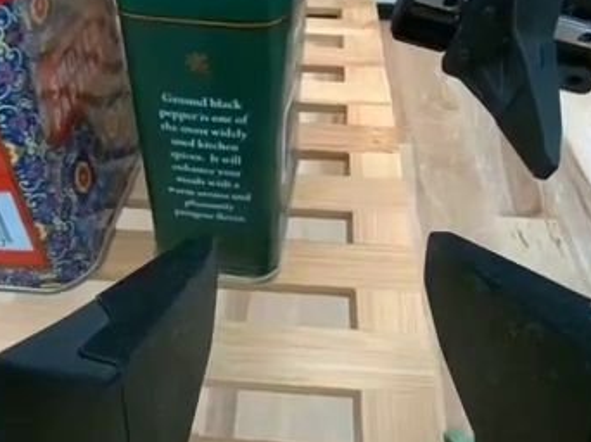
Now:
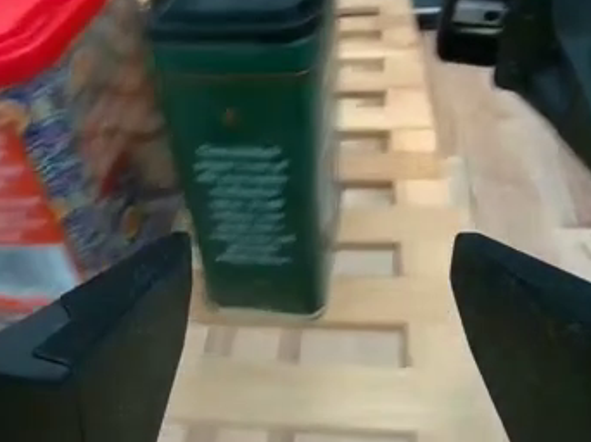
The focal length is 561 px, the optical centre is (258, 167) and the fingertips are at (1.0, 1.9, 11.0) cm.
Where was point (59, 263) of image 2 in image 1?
[6, 212]
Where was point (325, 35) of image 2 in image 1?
out of view
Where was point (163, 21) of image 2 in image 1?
out of view
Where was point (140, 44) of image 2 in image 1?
out of view
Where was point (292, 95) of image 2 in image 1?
[260, 47]
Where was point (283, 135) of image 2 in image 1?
[248, 88]
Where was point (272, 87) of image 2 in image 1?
[240, 36]
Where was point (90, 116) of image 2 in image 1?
[45, 61]
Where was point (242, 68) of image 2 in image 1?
[211, 13]
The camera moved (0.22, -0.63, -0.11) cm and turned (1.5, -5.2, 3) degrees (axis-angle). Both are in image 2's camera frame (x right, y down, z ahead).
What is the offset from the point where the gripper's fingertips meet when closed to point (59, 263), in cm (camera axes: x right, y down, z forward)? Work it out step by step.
In image 1: (6, 212)
Lens distortion: small
With the camera's turn undone = (6, 212) rotated by (-1.5, 5.2, -3) degrees = (67, 236)
Disparity in y = 236 - 263 = -27 px
Pixels from centre = 236 - 167 = 69 px
Depth = (focal length * move down - pixels from centre * move ahead) / disparity = (561 * (-0.63) - 69 * (-0.11)) / (-27) = (-353.43 - (-7.59)) / (-27) = -345.84 / (-27) = 12.8 cm
Right of the camera = (x - centre x) * depth / focal length = (59 - 258) * 12.8 / 561 = -4.5 cm
Down from the camera = (y - centre y) * depth / focal length = (263 - 167) * 12.8 / 561 = 2.2 cm
From the fingertips = (right, down, depth) - fingertips = (-4.5, 2.2, 12.8) - (1.0, 1.9, 11.0) = (-5.5, 0.3, 1.8) cm
Between the fingers? no
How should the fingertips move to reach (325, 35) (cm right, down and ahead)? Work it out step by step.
In image 1: out of view, so can't triangulate
Estimated depth ~ 10.8 cm
Right of the camera = (x - centre x) * depth / focal length = (325 - 258) * 10.8 / 561 = 1.3 cm
Down from the camera = (y - centre y) * depth / focal length = (35 - 167) * 10.8 / 561 = -2.5 cm
From the fingertips = (right, down, depth) - fingertips = (1.3, -2.5, 10.8) - (1.0, 1.9, 11.0) = (0.3, -4.4, -0.2) cm
Between the fingers? no
